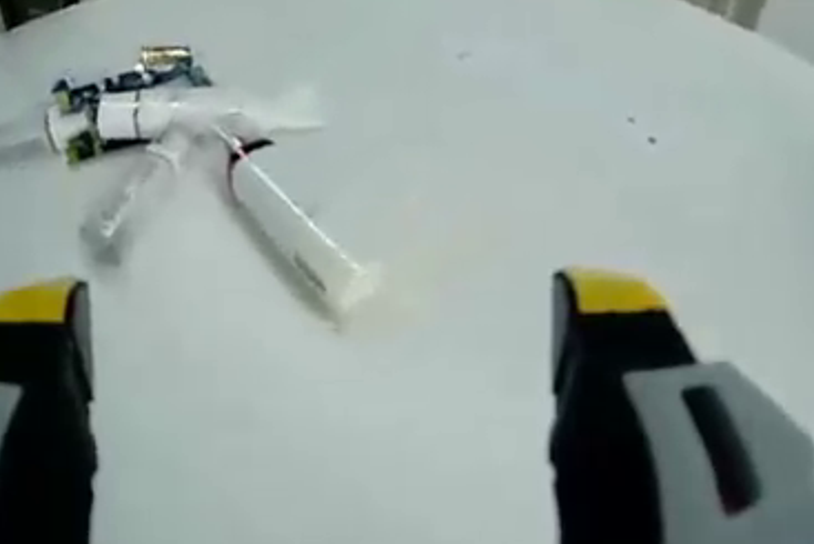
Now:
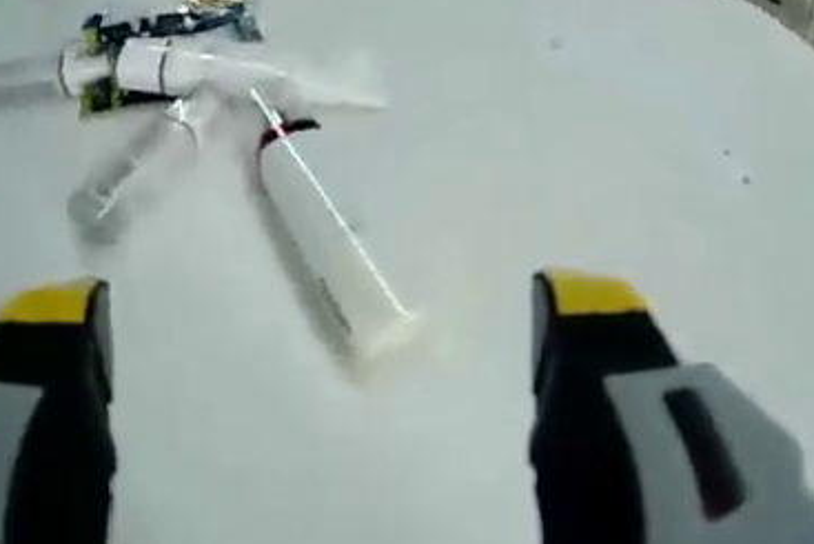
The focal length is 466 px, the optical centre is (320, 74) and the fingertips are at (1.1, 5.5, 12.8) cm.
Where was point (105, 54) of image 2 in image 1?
[82, 111]
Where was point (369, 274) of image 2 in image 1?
[332, 244]
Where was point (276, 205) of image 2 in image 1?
[249, 212]
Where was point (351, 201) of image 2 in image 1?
[306, 195]
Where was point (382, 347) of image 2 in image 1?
[352, 302]
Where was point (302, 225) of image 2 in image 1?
[273, 220]
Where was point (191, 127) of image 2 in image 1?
[170, 160]
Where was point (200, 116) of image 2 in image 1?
[175, 151]
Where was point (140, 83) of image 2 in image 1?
[119, 131]
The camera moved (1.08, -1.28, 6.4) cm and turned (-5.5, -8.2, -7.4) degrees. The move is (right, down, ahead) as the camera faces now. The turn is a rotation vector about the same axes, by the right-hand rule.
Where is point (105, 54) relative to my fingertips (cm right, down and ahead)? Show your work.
Same point in image 1: (82, 111)
Lens distortion: too large to triangulate
Estimated depth ≈ 32.1 cm
Right of the camera ≈ -16.0 cm
Down from the camera ≈ -1.5 cm
Offset = (right, down, depth) - fingertips = (-16.0, -1.5, 32.1) - (1.1, 5.5, 12.8) = (-17.1, -7.0, 19.3) cm
Between the fingers? no
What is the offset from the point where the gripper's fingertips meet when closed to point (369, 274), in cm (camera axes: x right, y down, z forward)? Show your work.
Same point in image 1: (332, 244)
Lens distortion: small
With the camera's turn undone = (332, 244) rotated by (5.5, 8.2, 7.4) degrees = (379, 201)
Disparity in y = 201 - 274 = -73 px
Pixels from centre = 201 - 74 = 127 px
Depth = (focal length × move down - pixels from centre × move ahead) / disparity = (466 × (-1.28) - 127 × 6.4) / (-73) = (-596.48 - 812.8) / (-73) = -1409.28 / (-73) = 19.3 cm
Right of the camera ≈ 2.2 cm
Down from the camera ≈ 8.9 cm
Offset = (right, down, depth) - fingertips = (2.2, 8.9, 19.3) - (1.1, 5.5, 12.8) = (1.1, 3.4, 6.5) cm
Between the fingers? no
